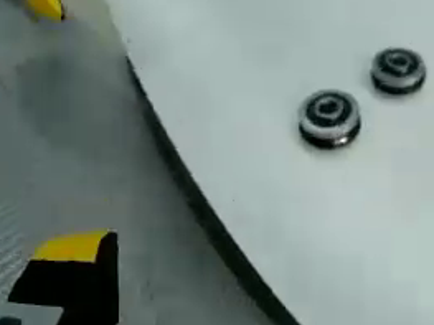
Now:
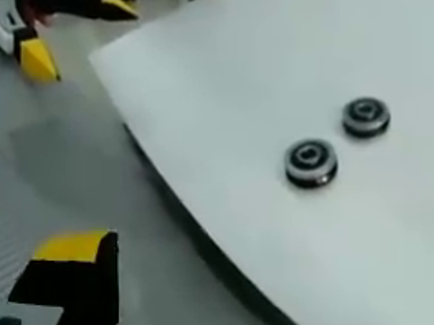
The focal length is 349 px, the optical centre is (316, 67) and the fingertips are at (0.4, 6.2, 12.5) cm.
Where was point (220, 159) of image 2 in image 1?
[231, 106]
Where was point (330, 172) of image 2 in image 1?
[351, 131]
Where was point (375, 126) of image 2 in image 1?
[408, 82]
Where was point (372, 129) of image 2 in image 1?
[404, 86]
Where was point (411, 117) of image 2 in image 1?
out of view
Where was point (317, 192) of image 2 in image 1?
[334, 153]
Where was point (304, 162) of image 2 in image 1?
[322, 117]
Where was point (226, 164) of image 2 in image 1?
[238, 112]
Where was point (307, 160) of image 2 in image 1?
[326, 115]
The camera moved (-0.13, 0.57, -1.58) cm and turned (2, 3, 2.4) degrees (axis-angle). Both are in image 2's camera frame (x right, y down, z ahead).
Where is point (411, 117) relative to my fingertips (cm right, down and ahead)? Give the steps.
Match in image 1: out of view, so can't triangulate
Depth ≈ 31.9 cm
Right of the camera ≈ 9.0 cm
Down from the camera ≈ 4.7 cm
Offset = (right, down, depth) - fingertips = (9.0, 4.7, 31.9) - (0.4, 6.2, 12.5) = (8.6, -1.5, 19.4) cm
Would the fingertips close on that exact spot? no
